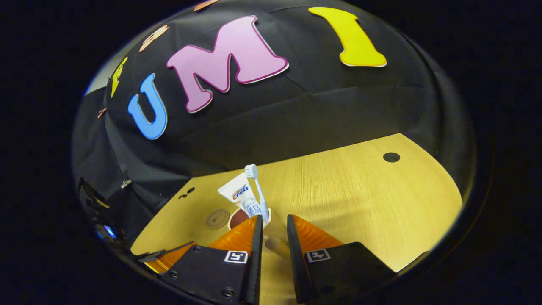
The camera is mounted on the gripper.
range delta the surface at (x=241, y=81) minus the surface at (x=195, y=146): -0.191 m
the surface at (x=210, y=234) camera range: 0.282 m
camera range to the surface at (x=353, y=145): 0.412 m
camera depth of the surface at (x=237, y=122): 0.418 m
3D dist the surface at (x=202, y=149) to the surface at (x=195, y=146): 0.034 m
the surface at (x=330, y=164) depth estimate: 0.376 m
